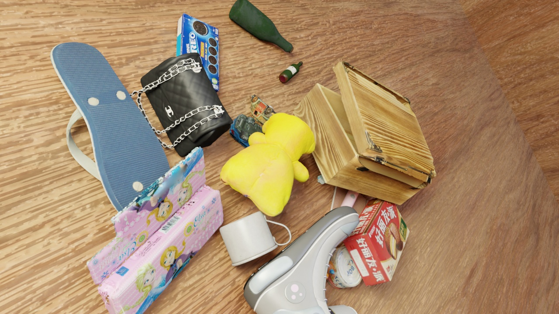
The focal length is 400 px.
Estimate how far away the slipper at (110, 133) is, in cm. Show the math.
Edges: (53, 48), (143, 190)
Actual size across the view ≈ 25.1 cm
Apparent size = √((143 − 53)² + (190 − 48)²) = 168 px
Distance = focal length × actual size ÷ apparent size = 400 × 25.1 ÷ 168 = 59.8 cm
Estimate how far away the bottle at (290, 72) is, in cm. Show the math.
Edges: (280, 81), (302, 61)
Actual size across the view ≈ 7.2 cm
Apparent size = √((302 − 280)² + (81 − 61)²) = 30 px
Distance = focal length × actual size ÷ apparent size = 400 × 7.2 ÷ 30 = 96.0 cm
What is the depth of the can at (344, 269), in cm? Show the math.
Edges: (343, 245), (343, 288)
Actual size across the view ≈ 9.1 cm
Apparent size = 288 − 245 = 43 px
Distance = focal length × actual size ÷ apparent size = 400 × 9.1 ÷ 43 = 84.7 cm
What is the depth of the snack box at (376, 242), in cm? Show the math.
Edges: (395, 204), (364, 283)
Actual size across the view ≈ 19.3 cm
Apparent size = √((395 − 364)² + (283 − 204)²) = 85 px
Distance = focal length × actual size ÷ apparent size = 400 × 19.3 ÷ 85 = 90.8 cm
